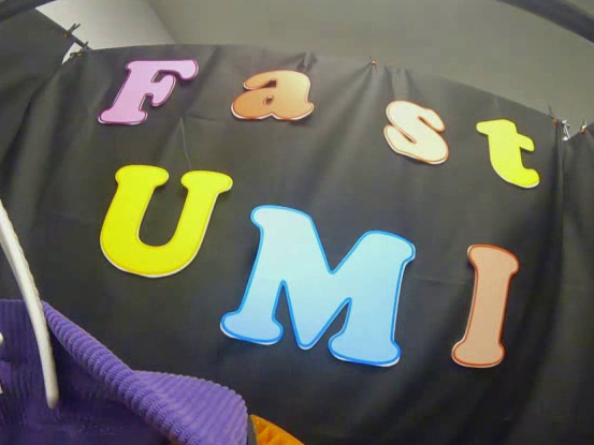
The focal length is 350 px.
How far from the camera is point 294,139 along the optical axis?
0.805 m

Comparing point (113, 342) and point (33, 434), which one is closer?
point (33, 434)

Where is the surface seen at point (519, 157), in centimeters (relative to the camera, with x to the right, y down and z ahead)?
(62.1, -22.1, 79.8)

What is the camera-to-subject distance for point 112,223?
73.5cm

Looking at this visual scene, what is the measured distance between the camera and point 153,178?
780mm

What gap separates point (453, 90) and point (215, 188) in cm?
78.3

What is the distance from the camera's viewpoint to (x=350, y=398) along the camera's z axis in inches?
21.49

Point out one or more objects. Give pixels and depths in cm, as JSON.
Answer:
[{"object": "garment", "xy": [30, 415], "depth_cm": 11.7}]

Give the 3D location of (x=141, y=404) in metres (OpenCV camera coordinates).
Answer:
(-0.049, 0.067, 0.089)

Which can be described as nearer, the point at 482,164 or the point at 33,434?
the point at 33,434

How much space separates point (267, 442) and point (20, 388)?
0.139 meters

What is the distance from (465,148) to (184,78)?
817mm

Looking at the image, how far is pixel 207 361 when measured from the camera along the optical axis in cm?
57.7

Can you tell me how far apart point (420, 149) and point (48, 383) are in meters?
0.846

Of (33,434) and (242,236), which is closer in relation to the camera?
(33,434)

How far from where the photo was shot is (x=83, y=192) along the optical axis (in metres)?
0.775

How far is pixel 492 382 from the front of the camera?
568mm

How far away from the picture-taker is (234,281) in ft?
2.141
